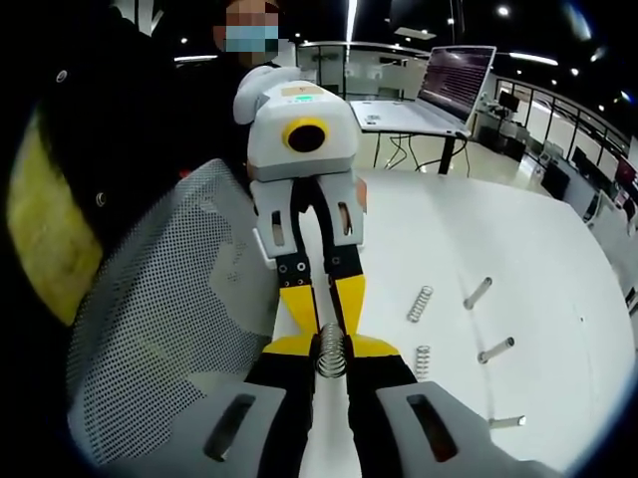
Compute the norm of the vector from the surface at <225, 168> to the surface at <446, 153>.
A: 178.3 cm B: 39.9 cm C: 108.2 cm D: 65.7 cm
D
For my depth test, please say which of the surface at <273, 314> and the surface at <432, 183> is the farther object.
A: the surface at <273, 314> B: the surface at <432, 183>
B
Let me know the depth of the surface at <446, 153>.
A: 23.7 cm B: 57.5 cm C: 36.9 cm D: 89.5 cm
B
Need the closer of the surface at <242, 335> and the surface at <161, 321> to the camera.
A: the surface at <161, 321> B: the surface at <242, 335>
A
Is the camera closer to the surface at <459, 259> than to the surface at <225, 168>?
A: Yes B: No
B
